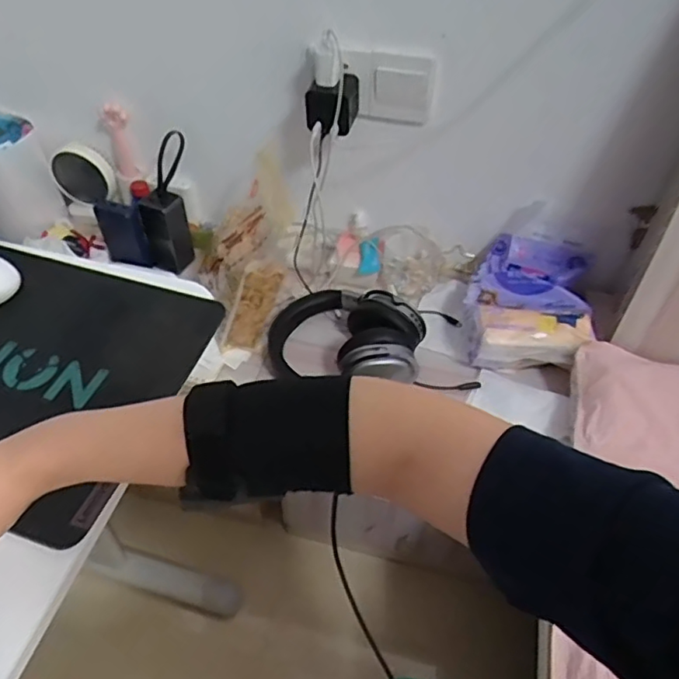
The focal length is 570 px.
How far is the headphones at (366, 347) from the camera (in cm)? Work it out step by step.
Opposite edges: (268, 331), (424, 337)
Actual span ≈ 22.4 cm
Apparent span = sqrt((424 - 268)^2 + (337 - 331)^2) = 156 px
Distance from the camera = focal length * actual span / apparent span = 570 * 22.4 / 156 = 81.8 cm
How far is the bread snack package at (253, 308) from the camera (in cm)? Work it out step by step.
Opposite edges: (269, 261), (232, 369)
Actual span ≈ 15.7 cm
Apparent span = sqrt((269 - 232)^2 + (369 - 261)^2) = 114 px
Distance from the camera = focal length * actual span / apparent span = 570 * 15.7 / 114 = 78.5 cm
